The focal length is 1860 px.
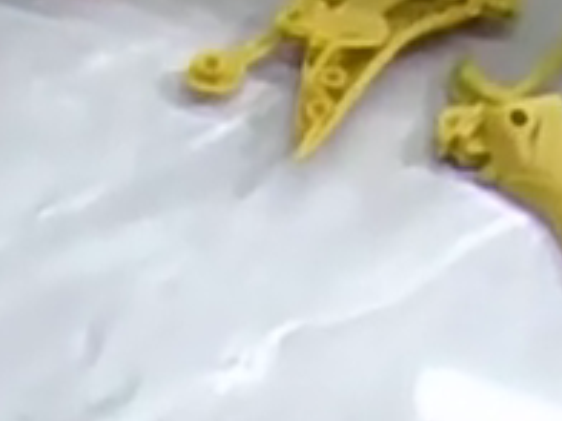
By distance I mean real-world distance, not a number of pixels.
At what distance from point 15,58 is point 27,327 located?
93mm

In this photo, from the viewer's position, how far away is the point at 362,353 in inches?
15.87

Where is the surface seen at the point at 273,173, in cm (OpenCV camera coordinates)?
(-0.2, -0.9, 44.2)

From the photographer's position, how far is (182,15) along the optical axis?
48.4 centimetres

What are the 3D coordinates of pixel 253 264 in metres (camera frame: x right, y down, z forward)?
(-0.006, 0.012, 0.420)

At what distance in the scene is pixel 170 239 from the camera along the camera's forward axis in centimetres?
42.6

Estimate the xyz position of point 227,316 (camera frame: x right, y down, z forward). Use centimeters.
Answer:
(-1.2, 2.3, 40.9)

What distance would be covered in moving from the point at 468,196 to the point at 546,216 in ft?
0.063

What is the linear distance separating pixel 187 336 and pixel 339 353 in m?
0.033

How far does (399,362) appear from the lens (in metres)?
0.403

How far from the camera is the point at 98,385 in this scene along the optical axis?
39.4 cm

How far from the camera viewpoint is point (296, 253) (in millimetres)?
423

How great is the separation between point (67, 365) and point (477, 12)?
5.79 inches

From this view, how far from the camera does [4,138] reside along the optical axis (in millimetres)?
450

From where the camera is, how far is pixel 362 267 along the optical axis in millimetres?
422

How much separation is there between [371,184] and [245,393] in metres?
0.070

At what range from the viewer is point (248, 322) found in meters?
0.409
